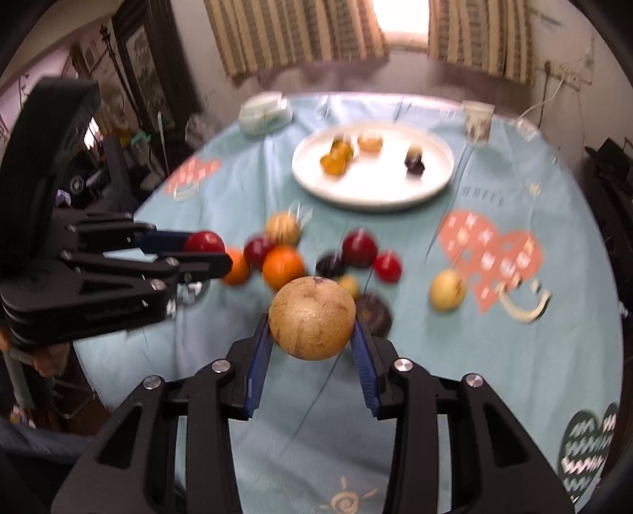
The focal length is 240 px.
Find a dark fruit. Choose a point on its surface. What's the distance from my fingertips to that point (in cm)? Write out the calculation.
Where the fingertips would meet: at (315, 325), depth ≈ 12.9 cm
Dark fruit: at (359, 245), depth ≈ 24.3 cm
Forward = object depth − fingertip depth = 24.3 − 12.9 = 11.4 cm
Right of the fingertips ≈ 4.5 cm
Down from the fingertips ≈ -4.9 cm
Straight-line distance = √(forward² + right² + down²) = √(11.4² + 4.5² + (-4.9)²) = 13.2 cm
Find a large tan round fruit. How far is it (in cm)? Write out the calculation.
Pixel: (313, 313)
Edge pixels: (271, 304), (352, 331)
Size in pixels = √((352 − 271)² + (331 − 304)²) = 85 px
Actual size ≈ 3.7 cm
Depth = focal length × actual size ÷ size in pixels = 240 × 3.7 ÷ 85 = 10.4 cm
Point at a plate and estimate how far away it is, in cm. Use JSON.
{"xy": [376, 182], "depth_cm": 33.9}
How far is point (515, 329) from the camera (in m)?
0.178
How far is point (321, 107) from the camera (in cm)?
58.1
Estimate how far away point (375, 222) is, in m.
0.296
